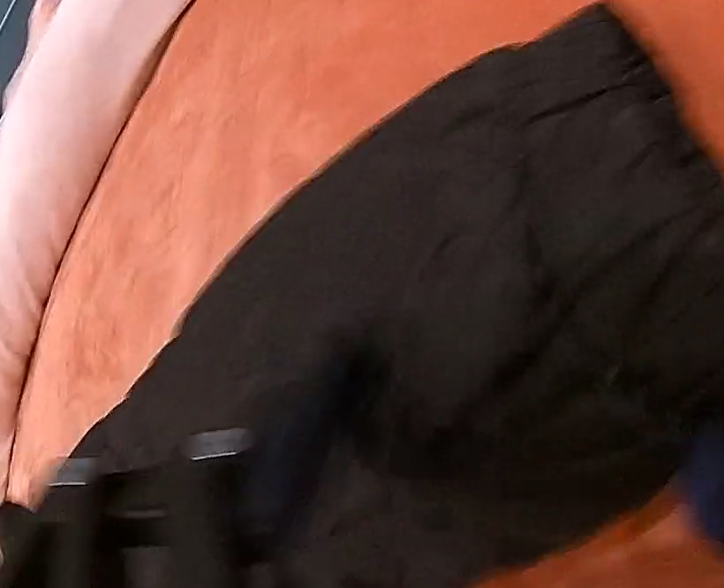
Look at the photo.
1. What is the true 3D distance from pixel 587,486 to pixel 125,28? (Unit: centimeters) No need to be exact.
73 cm
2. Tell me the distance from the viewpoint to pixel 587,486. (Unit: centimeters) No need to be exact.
9 cm
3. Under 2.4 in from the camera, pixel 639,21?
no
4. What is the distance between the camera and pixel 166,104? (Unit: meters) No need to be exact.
0.47 m
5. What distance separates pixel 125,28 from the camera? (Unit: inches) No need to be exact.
24 in
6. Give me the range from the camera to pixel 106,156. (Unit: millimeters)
663 mm
